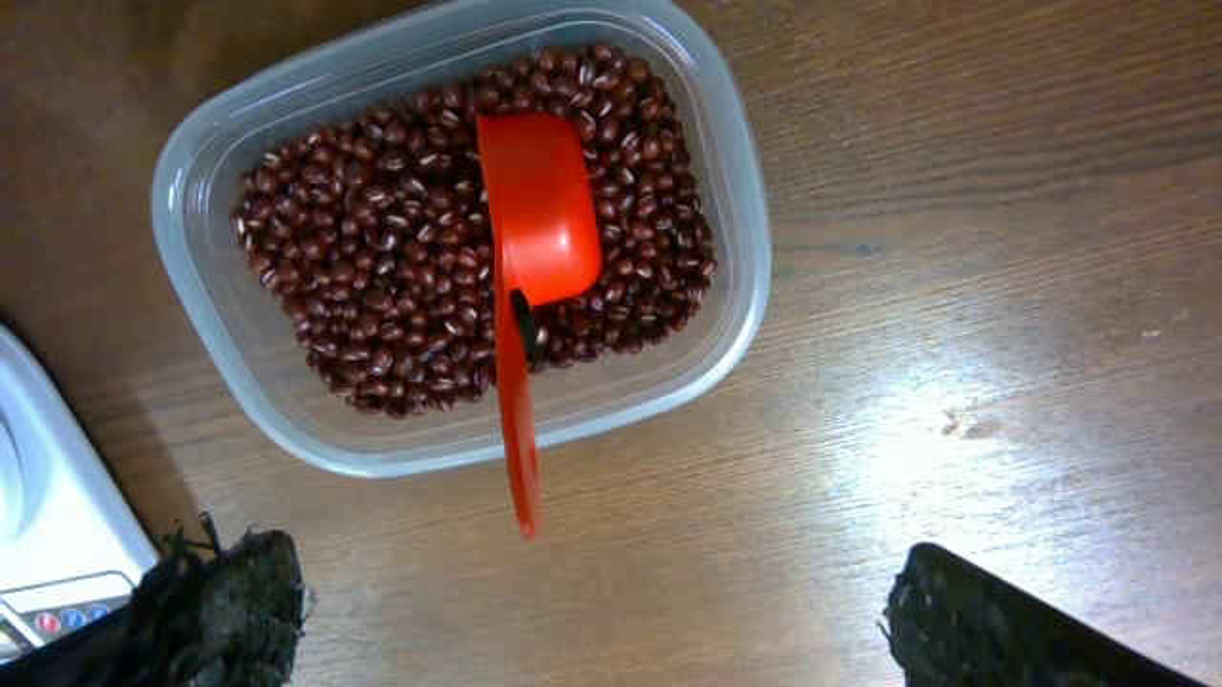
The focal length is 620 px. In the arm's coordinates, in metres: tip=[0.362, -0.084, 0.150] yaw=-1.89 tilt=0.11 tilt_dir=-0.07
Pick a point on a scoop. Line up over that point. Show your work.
Scoop: at (545, 229)
Spot straight below the gripper: (616, 341)
Error right in the image ≈ -0.019 m
Error up in the image ≈ 0.039 m
Image right, in the arm's axes = (cos(yaw), sin(yaw)) = (cos(-1.89), sin(-1.89)) = (-0.314, -0.949)
Image up, in the arm's axes = (-sin(yaw), cos(yaw)) = (0.949, -0.314)
Move = error right * image right + error up * image up = -0.019 * (-0.314, -0.949) + 0.039 * (0.949, -0.314) = (0.043, 0.006) m
Target = tip + move = (0.362, -0.084) + (0.043, 0.006) = (0.405, -0.078) m
Length of the move = sqrt(0.043^2 + 0.006^2) = 0.043 m
Lined up before the move (within 0.02 m)? 0.043 >= 0.02, so no
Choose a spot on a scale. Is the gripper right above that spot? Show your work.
Scale: at (79, 554)
Spot straight below the gripper: (616, 341)
Error right in the image ≈ -0.238 m
Error up in the image ≈ -0.114 m
Image right, in the arm's axes = (cos(yaw), sin(yaw)) = (cos(-1.89), sin(-1.89)) = (-0.314, -0.949)
Image up, in the arm's axes = (-sin(yaw), cos(yaw)) = (0.949, -0.314)
Move = error right * image right + error up * image up = -0.238 * (-0.314, -0.949) + (-0.114) * (0.949, -0.314) = (-0.033, 0.262) m
Target = tip + move = (0.362, -0.084) + (-0.033, 0.262) = (0.329, 0.178) m
Length of the move = sqrt((-0.033)^2 + 0.262^2) = 0.264 m
Lined up (within 0.02 m)? 0.264 >= 0.02, so no
